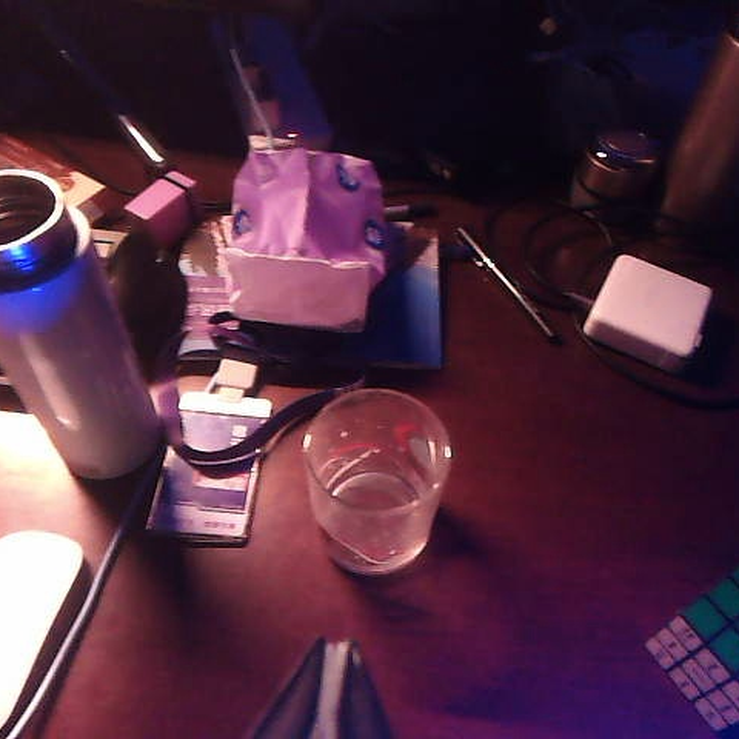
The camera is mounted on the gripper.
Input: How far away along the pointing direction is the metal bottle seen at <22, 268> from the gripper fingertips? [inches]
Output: roughly 8.9 in
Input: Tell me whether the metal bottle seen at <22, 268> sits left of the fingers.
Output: yes
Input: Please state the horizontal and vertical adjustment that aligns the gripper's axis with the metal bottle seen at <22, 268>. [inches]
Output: left 6.3 in, down 1.2 in
